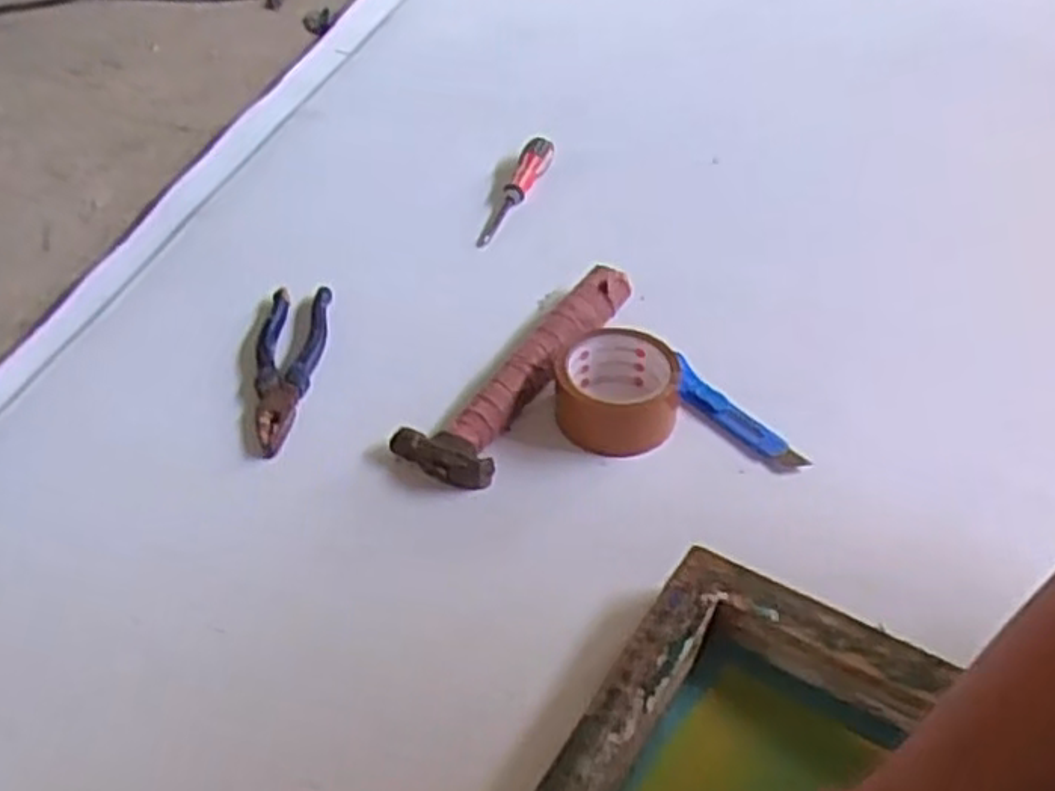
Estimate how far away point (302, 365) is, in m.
0.76
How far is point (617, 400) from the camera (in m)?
0.68
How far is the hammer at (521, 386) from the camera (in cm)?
75.1
